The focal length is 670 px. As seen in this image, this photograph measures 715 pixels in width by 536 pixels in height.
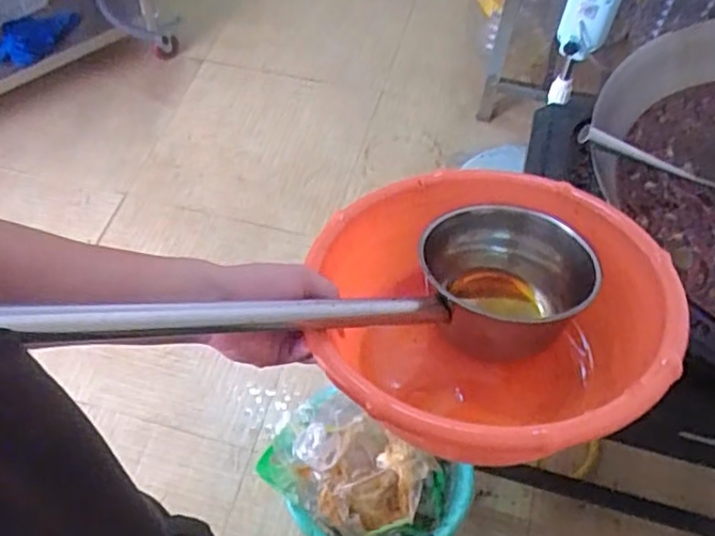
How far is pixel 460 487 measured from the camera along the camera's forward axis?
3.556 feet

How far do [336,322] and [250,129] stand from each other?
1060 mm

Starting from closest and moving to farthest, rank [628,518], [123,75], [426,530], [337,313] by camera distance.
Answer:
[337,313]
[426,530]
[628,518]
[123,75]

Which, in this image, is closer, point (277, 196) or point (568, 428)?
point (568, 428)

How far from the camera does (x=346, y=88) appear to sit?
1411 millimetres

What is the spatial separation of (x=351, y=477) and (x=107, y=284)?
2.281 ft

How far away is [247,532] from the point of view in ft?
4.436

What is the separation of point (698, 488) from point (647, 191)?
0.647m

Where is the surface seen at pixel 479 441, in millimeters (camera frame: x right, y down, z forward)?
(82, 117, 458)

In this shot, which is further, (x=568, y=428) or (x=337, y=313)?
(x=337, y=313)

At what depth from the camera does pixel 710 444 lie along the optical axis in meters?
0.910

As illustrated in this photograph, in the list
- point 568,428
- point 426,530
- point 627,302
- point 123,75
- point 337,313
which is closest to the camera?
point 568,428

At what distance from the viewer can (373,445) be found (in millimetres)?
1106

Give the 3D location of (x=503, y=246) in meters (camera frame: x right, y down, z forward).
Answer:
(0.138, -0.021, 0.645)

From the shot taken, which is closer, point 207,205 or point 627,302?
point 627,302

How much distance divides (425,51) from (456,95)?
0.131 m

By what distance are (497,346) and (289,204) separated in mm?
1073

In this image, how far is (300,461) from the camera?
3.554 ft

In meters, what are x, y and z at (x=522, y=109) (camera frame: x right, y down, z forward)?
(0.346, -0.335, 1.439)

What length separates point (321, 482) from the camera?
42.33 inches

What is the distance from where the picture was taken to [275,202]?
1.608 m

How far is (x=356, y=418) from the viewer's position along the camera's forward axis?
1.086 meters

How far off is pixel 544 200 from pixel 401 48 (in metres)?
0.812
